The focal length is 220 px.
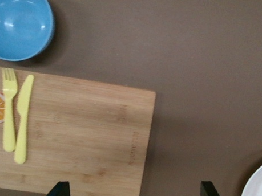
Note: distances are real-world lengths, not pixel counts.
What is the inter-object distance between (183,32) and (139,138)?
0.731 ft

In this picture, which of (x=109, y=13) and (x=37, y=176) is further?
(x=37, y=176)

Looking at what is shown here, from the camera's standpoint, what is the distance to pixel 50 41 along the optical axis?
394mm

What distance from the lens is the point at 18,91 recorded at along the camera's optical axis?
0.433 meters

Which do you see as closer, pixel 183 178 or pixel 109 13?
pixel 109 13

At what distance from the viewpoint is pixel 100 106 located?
42.9 centimetres

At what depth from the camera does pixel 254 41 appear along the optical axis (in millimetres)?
418

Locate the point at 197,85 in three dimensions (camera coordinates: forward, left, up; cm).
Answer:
(43.1, -13.2, 2.4)

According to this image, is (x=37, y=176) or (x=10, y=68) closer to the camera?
(x=10, y=68)

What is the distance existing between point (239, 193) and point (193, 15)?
0.383 m

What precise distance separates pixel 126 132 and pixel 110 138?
0.110 ft

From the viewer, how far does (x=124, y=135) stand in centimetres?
43.3

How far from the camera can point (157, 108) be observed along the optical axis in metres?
0.438

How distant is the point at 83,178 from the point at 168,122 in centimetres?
20.4

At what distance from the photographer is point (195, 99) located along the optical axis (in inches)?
17.07

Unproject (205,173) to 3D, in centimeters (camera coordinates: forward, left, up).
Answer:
(44.8, -15.5, -15.9)

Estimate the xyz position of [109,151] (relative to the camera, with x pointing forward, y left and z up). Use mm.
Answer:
(438, 42, -106)

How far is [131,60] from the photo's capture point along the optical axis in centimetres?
43.1

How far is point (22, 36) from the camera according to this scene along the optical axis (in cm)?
42.2

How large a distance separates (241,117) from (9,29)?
0.475 metres

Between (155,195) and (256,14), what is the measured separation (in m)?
0.418
